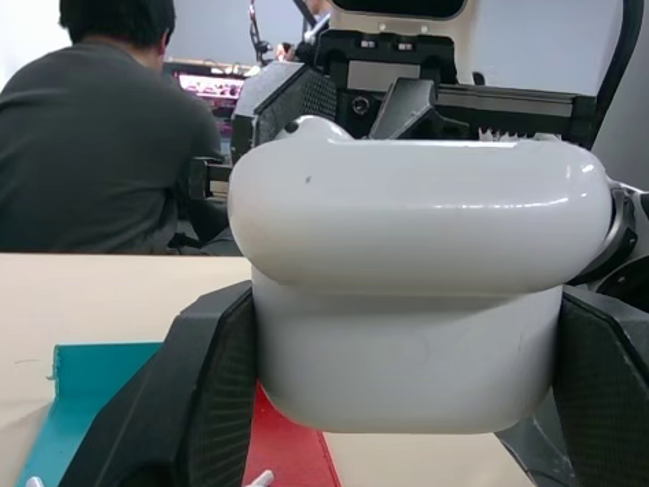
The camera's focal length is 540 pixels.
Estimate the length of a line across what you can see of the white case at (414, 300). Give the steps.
Real size ≈ 4.7 cm
Edge pixels: (402, 433), (430, 142)
Size in pixels = √((430 − 402)² + (433 − 142)²) = 292 px
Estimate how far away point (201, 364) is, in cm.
6.9
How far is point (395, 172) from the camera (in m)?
0.07
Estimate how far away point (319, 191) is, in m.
0.07
